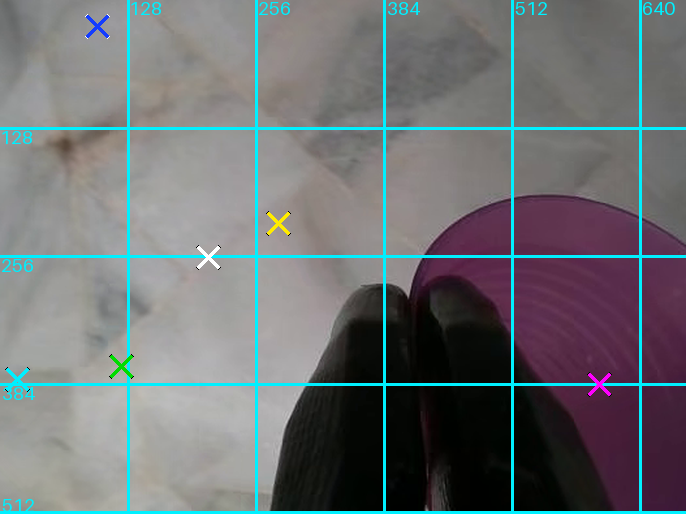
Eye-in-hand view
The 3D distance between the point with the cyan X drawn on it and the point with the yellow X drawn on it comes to 0.486 m.
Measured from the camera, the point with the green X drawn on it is 0.778 m away.
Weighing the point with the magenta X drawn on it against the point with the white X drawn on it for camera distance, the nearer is the point with the magenta X drawn on it.
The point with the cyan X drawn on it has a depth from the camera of 0.831 m.
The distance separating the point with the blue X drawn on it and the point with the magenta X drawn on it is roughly 0.879 m.
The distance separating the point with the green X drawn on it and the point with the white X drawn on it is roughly 0.208 m.
